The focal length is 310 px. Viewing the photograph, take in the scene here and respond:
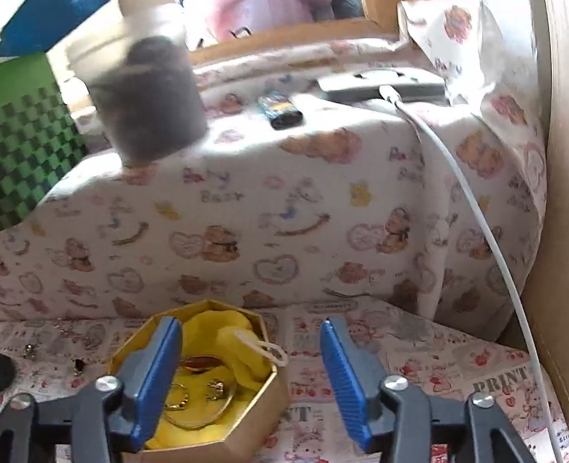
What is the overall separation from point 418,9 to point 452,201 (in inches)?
6.85

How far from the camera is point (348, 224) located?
0.214 metres

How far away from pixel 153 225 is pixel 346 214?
139mm

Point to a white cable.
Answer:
(483, 225)

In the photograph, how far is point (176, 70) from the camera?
0.603 feet

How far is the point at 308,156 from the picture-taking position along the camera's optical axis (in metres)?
0.185

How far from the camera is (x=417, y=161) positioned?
0.625ft

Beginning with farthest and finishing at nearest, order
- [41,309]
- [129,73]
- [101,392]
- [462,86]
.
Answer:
[41,309] → [462,86] → [129,73] → [101,392]

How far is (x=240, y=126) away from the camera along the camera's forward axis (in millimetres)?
214

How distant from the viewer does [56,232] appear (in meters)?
0.214

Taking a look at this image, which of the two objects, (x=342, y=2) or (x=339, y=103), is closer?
(x=339, y=103)

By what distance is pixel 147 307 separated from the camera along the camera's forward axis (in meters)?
0.268

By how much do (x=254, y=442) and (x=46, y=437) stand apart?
131 mm

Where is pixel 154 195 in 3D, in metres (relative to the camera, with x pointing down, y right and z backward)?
(-0.025, -0.088, -0.198)

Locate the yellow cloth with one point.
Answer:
(234,327)

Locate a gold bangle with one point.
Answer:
(203, 416)

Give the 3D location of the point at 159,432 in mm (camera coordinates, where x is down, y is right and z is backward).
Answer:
(123, -74, -151)

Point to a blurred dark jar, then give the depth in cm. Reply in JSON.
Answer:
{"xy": [148, 103], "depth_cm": 18.4}

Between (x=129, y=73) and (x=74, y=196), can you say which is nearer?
(x=129, y=73)

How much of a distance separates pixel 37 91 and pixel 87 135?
0.081 meters

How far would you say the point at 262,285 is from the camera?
0.836ft
